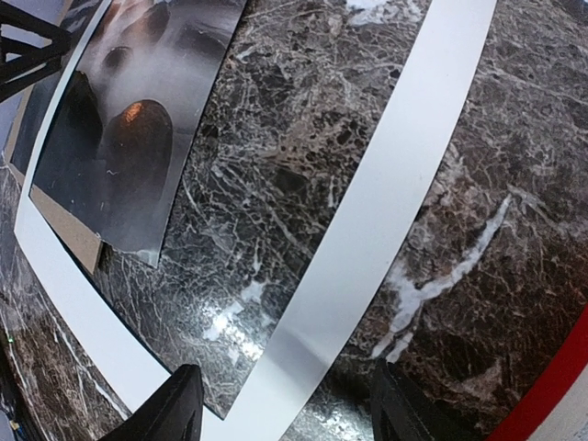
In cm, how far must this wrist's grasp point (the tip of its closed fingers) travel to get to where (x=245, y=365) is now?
3.0

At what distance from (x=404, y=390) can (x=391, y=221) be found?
53 millimetres

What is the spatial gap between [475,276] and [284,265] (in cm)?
6.7

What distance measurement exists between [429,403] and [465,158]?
7.5 cm

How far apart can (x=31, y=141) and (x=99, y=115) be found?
0.145 meters

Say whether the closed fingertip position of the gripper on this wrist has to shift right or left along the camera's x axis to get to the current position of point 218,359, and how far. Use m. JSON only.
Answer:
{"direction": "left", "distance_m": 0.029}

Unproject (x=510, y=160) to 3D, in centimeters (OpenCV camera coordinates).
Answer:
(7.3, -2.0, 8.3)

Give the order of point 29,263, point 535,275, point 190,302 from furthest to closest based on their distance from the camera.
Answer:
point 29,263 > point 190,302 > point 535,275

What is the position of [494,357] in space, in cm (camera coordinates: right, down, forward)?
(6.8, 4.4, 8.0)

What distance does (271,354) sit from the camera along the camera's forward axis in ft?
0.372

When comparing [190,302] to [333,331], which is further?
[190,302]

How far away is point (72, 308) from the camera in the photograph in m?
0.177

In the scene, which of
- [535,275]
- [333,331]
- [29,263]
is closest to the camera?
[535,275]

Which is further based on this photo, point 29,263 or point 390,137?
point 29,263

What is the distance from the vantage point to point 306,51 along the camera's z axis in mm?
118

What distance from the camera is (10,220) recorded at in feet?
0.846

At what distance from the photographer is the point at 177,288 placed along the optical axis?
0.136 metres

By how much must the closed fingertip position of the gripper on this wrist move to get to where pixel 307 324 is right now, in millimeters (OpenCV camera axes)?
(7, -15, 15)

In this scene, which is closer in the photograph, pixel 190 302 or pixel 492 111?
pixel 492 111

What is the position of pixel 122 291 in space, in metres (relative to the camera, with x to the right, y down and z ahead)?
(-0.089, 0.038, 0.153)

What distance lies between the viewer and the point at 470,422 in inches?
3.14

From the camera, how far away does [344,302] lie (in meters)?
0.103

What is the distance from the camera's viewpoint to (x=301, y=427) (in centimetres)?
10.5

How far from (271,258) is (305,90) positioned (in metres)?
0.067

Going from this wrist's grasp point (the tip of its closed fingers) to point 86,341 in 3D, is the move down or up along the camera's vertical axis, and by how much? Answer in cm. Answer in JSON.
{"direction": "down", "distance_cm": 2.7}

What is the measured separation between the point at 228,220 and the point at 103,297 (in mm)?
102

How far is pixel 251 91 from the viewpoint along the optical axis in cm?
12.7
